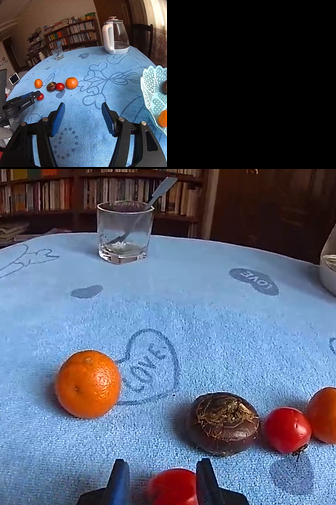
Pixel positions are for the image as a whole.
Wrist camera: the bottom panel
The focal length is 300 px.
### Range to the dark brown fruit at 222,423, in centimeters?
15.3 cm.

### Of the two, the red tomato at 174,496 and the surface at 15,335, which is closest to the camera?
The red tomato at 174,496.

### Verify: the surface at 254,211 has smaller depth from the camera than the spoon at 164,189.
No.

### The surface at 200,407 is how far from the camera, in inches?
6.5 in.

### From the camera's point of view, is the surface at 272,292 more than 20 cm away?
Yes.

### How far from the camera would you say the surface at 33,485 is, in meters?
0.128 m.

